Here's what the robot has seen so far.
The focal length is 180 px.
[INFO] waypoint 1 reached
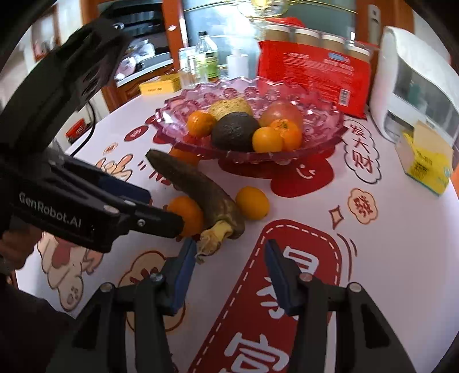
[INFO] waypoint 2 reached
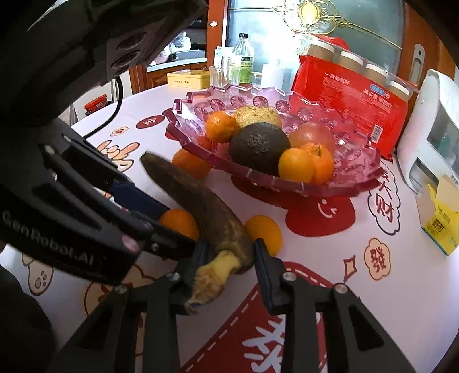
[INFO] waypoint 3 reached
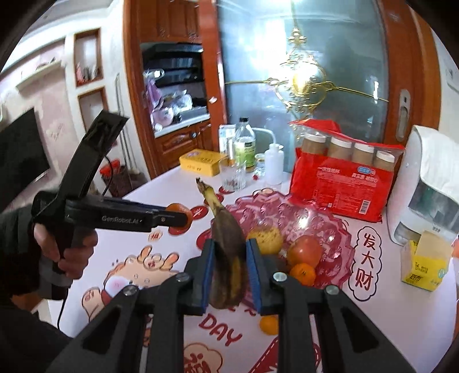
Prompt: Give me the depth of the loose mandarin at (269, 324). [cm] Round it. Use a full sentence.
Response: The distance between the lens and the loose mandarin at (269, 324) is 21 centimeters.

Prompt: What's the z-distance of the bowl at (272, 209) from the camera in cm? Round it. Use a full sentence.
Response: The estimated depth of the bowl at (272, 209) from the camera is 40 centimeters.

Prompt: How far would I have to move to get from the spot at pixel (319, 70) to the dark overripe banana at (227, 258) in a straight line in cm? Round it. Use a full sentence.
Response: The 3D distance between the spot at pixel (319, 70) and the dark overripe banana at (227, 258) comes to 58 centimeters.

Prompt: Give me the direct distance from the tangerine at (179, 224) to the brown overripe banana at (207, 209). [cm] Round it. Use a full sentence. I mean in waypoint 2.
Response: The distance of the tangerine at (179, 224) from the brown overripe banana at (207, 209) is about 2 centimeters.

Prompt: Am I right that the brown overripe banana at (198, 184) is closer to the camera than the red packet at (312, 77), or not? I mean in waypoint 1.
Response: Yes.

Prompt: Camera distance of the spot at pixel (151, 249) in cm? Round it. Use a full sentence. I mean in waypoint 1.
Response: Measured from the camera, the spot at pixel (151, 249) is 17 centimeters away.

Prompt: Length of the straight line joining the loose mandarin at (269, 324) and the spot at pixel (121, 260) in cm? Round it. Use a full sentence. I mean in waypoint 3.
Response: Going straight from the loose mandarin at (269, 324) to the spot at pixel (121, 260) covers 35 centimeters.

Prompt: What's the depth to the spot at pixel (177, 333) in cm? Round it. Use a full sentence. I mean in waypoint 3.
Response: The distance between the camera and the spot at pixel (177, 333) comes out to 5 centimeters.

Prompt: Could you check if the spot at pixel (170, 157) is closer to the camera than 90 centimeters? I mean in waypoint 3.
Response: No.

